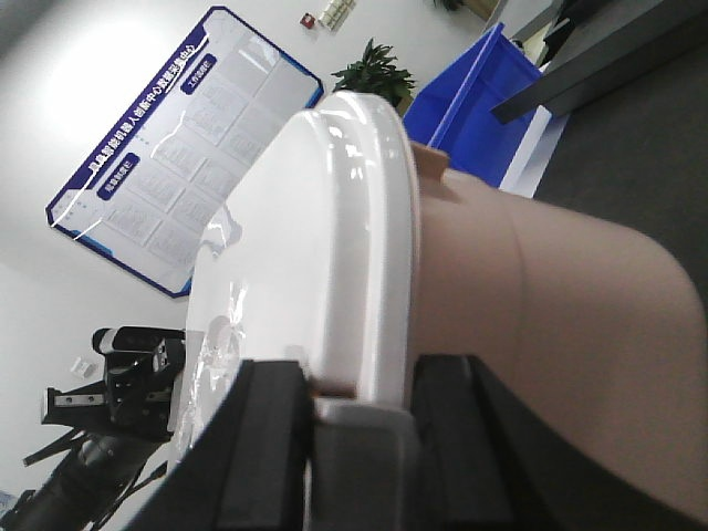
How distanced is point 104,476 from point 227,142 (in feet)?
9.467

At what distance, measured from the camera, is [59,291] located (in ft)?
9.529

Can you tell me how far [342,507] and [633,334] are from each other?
0.324 ft

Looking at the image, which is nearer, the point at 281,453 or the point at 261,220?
the point at 281,453

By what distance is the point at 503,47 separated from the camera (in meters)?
0.940

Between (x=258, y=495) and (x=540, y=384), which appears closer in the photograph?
(x=258, y=495)

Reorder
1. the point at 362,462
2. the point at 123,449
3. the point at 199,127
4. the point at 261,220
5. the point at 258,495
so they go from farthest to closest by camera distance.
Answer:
1. the point at 199,127
2. the point at 123,449
3. the point at 261,220
4. the point at 362,462
5. the point at 258,495

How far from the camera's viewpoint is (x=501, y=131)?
0.974m

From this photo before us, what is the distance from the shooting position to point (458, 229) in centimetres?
14.2

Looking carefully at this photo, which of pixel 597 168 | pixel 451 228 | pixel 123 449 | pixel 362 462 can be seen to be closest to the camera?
pixel 362 462

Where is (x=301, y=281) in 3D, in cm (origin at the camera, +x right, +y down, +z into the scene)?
(-1.3, 0.8, 13.2)

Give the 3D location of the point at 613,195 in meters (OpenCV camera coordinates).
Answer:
(0.310, -0.061, 0.657)

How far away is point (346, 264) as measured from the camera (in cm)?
11.8

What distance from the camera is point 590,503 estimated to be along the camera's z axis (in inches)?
2.61

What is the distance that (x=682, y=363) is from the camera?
0.155 metres

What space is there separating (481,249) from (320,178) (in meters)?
0.046

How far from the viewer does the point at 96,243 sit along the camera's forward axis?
9.754 ft

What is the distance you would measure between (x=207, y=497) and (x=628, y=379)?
122mm

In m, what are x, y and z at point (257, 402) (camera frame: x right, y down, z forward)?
(-0.017, 0.027, 0.095)

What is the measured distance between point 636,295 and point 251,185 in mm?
130

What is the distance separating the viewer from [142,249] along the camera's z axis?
3.034 metres

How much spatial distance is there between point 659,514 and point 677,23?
2.180 ft
